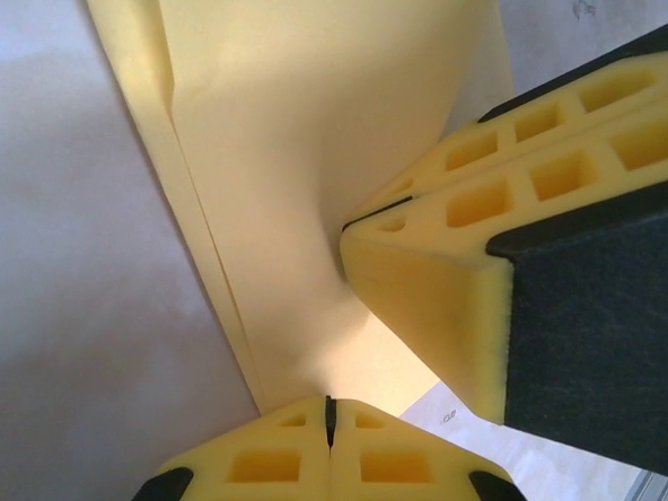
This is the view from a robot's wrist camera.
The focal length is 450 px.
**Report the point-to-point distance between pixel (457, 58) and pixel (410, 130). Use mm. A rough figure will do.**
roughly 25mm

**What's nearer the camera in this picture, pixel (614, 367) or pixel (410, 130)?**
pixel (614, 367)

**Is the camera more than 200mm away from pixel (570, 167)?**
no

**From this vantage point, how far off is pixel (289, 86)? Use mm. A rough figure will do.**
roughly 83mm

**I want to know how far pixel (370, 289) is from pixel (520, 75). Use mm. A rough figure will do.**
roughly 84mm

